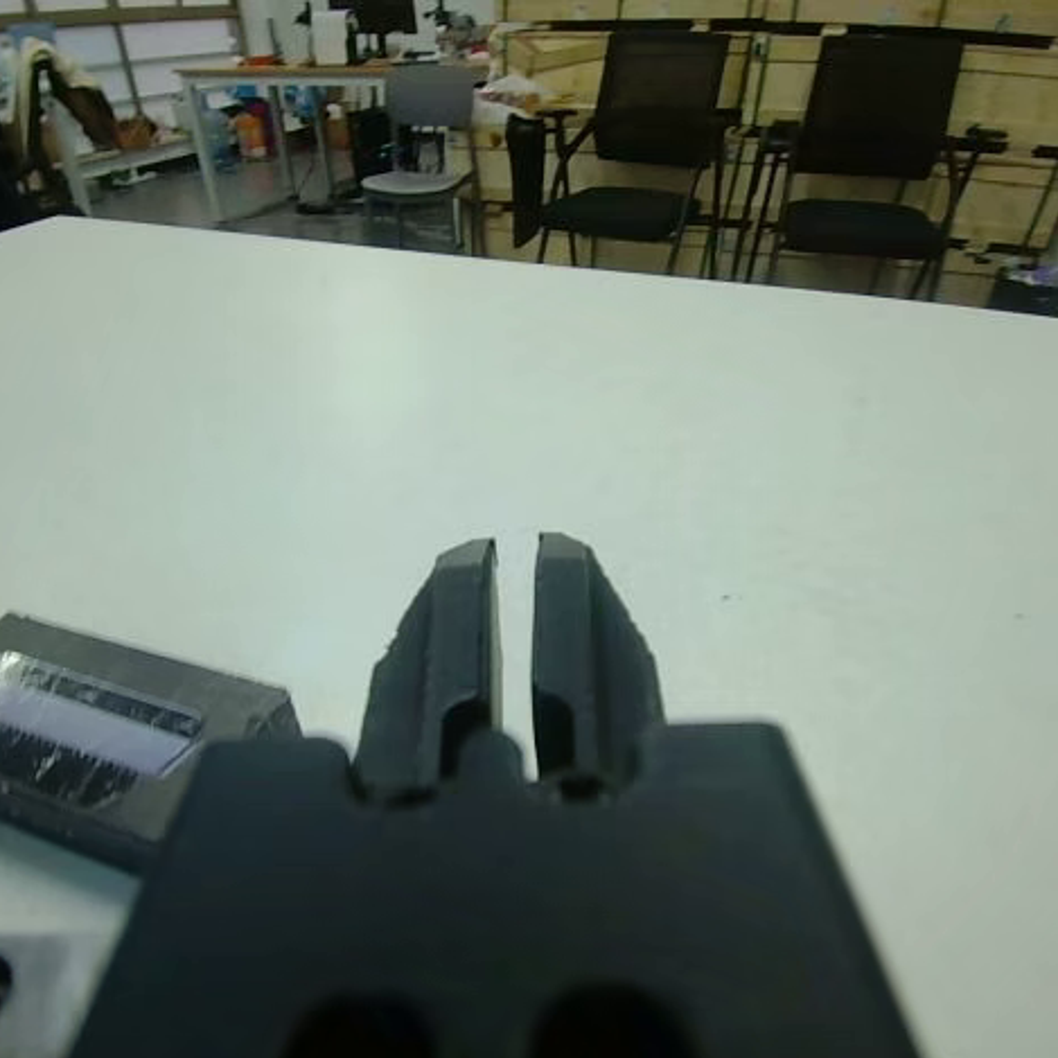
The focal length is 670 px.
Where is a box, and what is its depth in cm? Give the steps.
Location: (71, 734)
Edge pixels: (52, 839), (108, 641)
Span in pixels = sqrt((108 - 52)^2 + (839 - 641)^2) = 206 px
Actual span: about 6.4 cm
Depth = focal length * actual span / span in pixels = 670 * 6.4 / 206 = 20.8 cm
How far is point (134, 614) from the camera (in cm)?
27.3
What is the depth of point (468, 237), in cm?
307.8
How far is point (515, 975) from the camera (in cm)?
4.6
